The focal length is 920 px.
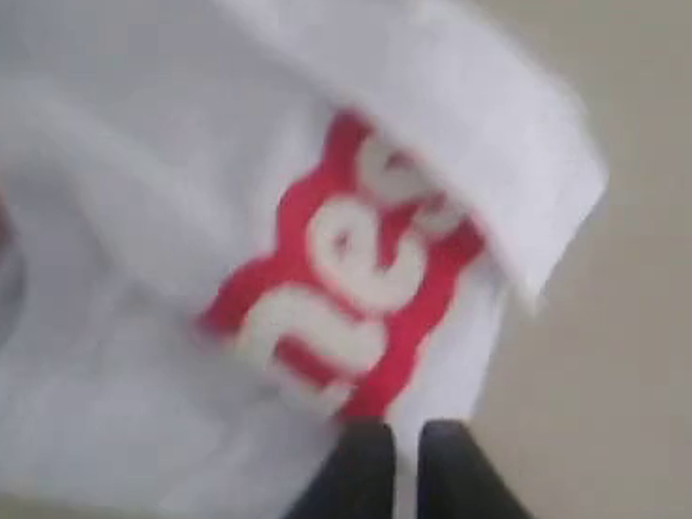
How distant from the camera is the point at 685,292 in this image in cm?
44.0

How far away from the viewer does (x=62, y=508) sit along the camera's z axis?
0.380 meters

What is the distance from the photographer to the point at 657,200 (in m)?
0.452

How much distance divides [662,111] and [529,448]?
0.618 ft

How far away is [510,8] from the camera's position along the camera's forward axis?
18.55 inches

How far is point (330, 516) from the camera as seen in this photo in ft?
0.291

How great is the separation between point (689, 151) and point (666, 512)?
18.1 centimetres

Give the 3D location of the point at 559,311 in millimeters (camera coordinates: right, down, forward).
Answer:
(100, 24, 428)

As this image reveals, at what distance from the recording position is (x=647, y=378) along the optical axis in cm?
42.5

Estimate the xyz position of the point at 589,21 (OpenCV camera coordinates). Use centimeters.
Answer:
(12.6, -12.3, 47.5)

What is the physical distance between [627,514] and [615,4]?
10.22 inches

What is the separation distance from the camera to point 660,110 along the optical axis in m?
0.466

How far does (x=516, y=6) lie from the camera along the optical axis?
1.548ft

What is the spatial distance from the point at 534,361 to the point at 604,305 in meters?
0.046

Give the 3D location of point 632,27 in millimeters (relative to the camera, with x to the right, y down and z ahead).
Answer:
(150, -121, 478)

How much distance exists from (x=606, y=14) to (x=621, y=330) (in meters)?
0.168

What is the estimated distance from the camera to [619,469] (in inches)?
16.20
